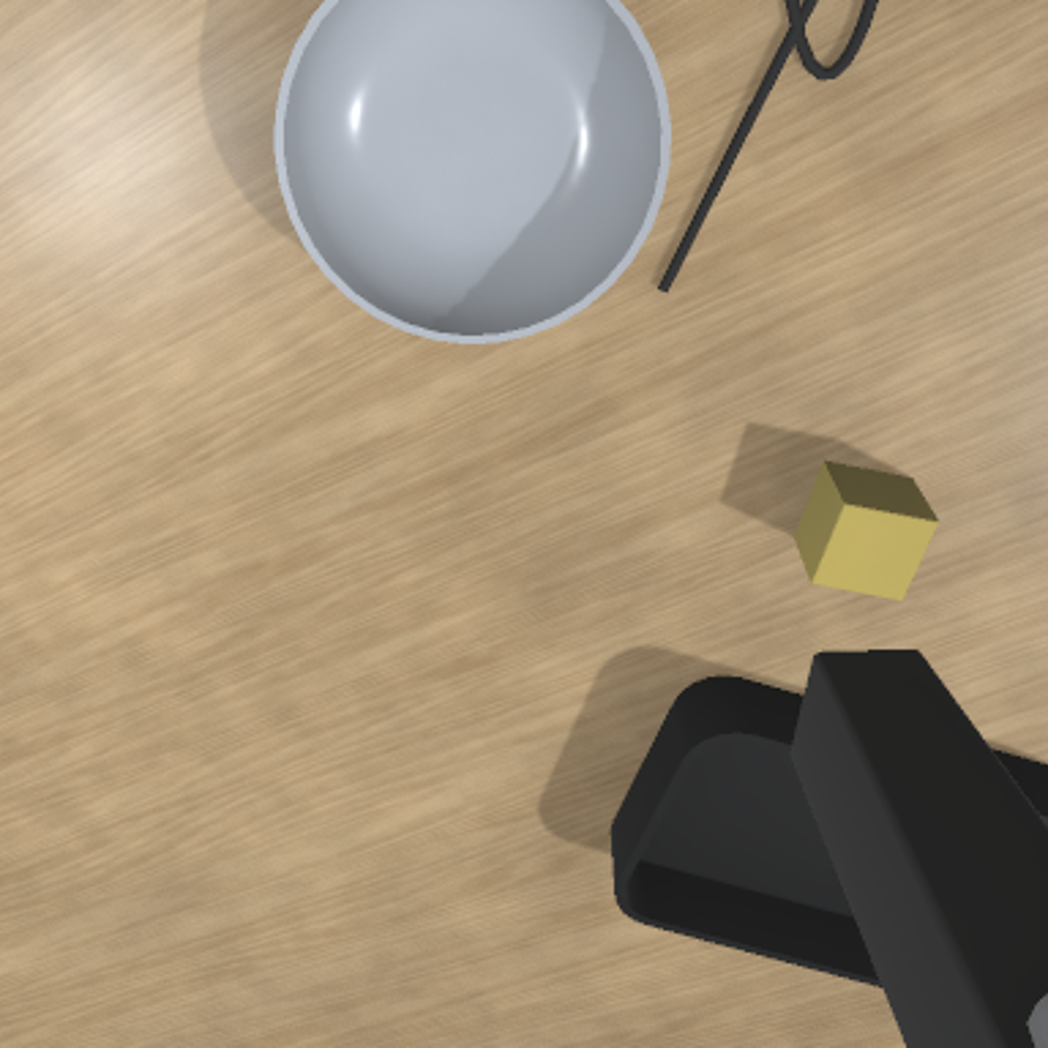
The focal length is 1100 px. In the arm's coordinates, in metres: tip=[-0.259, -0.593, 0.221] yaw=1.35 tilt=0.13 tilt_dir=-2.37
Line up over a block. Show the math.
Block: at (863, 530)
Going straight down, the gripper lands at: (476, 76)
Gap right in the image ≈ 0.142 m
Gap up in the image ≈ -0.149 m
Image right, in the arm's axes = (cos(yaw), sin(yaw)) = (cos(1.35), sin(1.35)) = (0.219, 0.976)
Image up, in the arm's axes = (-sin(yaw), cos(yaw)) = (-0.976, 0.219)
Move = gap right × image right + gap up × image up = 0.142 × (0.219, 0.976) + (-0.149) × (-0.976, 0.219) = (0.177, 0.106) m
New position = tip + move = (-0.259, -0.593) + (0.177, 0.106) = (-0.082, -0.487) m
Length of the move = √(0.177² + 0.106²) = 0.206 m
Already lined up (within 0.02 m)? 0.206 ≥ 0.02, so no
